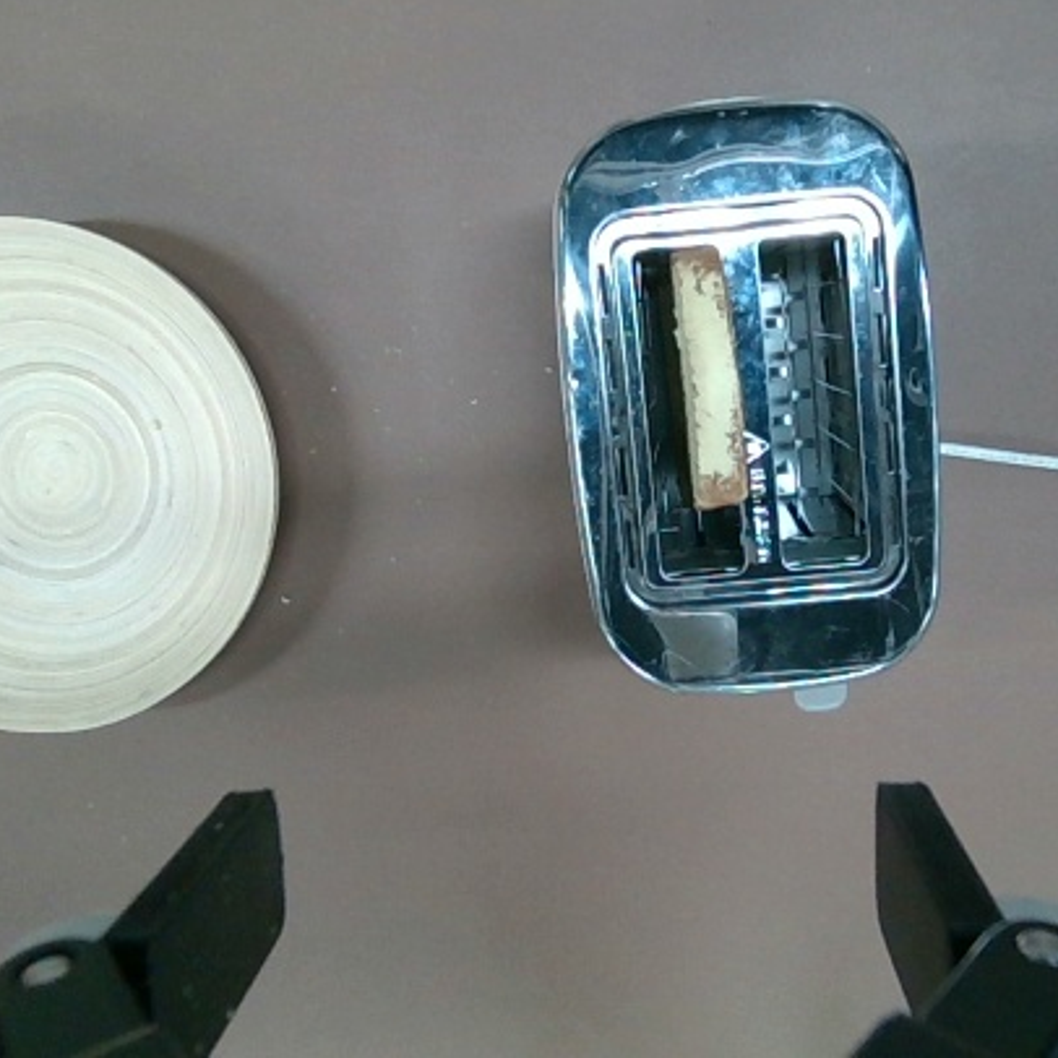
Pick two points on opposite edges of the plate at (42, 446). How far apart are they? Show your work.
True size: about 30.4 cm
Opposite edges: (42, 222), (42, 730)
Apparent size = 730 - 222 = 508 px
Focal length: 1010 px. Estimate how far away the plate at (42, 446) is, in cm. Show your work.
Depth = focal length * true size / apparent size = 1010 * 30.4 / 508 = 60.4 cm
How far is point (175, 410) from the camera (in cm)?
59.6
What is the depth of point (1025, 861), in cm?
63.6
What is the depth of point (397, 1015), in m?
0.664
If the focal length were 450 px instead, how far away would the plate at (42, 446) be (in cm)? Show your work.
Depth = focal length * true size / apparent size = 450 * 30.4 / 508 = 26.9 cm
